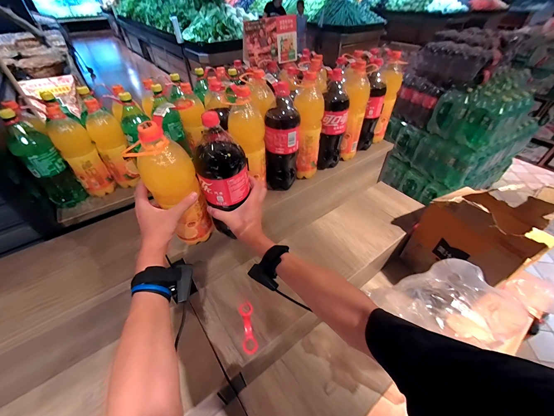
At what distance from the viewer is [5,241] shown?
61.9cm

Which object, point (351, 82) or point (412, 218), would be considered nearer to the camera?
point (351, 82)

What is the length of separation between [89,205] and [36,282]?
26.9 centimetres

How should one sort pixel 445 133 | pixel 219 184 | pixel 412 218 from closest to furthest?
pixel 219 184 → pixel 412 218 → pixel 445 133

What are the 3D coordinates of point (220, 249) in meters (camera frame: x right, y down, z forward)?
(-0.174, 0.129, 0.738)

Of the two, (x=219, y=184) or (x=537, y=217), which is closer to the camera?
(x=219, y=184)

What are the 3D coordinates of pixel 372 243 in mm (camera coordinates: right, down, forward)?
(366, 137, 907)

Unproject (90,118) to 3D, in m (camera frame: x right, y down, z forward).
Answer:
(-0.540, -0.258, 0.688)

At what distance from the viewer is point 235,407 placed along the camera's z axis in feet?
2.305

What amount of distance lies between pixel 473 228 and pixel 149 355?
0.901 metres

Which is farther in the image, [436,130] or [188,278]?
[436,130]

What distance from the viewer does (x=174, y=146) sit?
43.9cm

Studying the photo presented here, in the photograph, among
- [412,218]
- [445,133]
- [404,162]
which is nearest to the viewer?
[412,218]

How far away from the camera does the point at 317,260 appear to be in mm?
838

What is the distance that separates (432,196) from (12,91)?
2691 mm

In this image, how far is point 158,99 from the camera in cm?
75.9

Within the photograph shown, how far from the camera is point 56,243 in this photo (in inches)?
25.64

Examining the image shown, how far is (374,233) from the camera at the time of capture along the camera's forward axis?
0.945 meters

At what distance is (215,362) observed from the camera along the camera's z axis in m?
0.627

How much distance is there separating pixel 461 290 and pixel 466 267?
0.092 metres

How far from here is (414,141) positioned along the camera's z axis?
2015mm

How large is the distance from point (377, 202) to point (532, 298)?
0.660 metres

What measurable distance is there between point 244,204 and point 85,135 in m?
0.561
